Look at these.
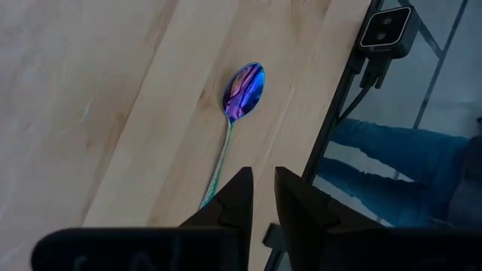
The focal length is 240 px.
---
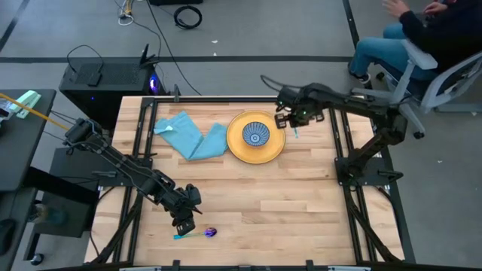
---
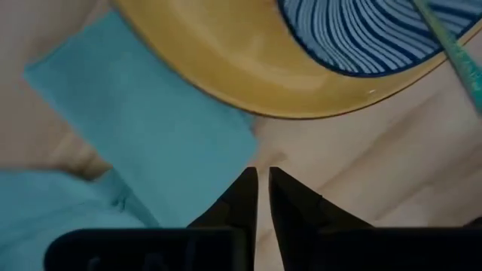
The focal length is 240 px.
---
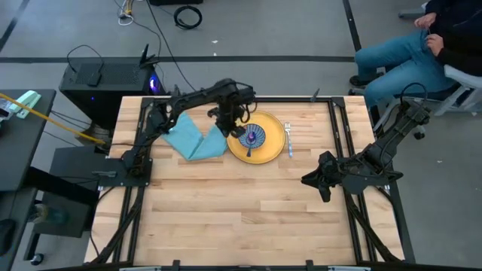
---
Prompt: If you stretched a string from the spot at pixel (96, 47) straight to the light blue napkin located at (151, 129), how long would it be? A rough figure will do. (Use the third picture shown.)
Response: ~0.06m.

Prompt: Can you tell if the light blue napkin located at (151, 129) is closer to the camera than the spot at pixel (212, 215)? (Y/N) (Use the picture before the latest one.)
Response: N.

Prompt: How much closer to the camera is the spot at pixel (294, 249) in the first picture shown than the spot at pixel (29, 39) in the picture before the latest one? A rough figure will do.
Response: 0.04m.

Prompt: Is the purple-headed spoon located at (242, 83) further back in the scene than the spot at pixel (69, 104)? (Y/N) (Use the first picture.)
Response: Y.

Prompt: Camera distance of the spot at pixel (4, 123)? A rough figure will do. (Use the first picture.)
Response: ~0.15m.

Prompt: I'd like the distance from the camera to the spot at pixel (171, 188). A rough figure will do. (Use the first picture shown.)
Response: ~0.22m.

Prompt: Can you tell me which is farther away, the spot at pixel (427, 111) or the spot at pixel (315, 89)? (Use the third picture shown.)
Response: The spot at pixel (427, 111).

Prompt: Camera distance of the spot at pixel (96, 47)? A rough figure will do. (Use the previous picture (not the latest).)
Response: ~0.13m.

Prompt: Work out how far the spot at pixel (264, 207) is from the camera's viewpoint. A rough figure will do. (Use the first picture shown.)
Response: ~0.27m.

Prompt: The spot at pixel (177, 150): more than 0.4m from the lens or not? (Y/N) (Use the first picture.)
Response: N.

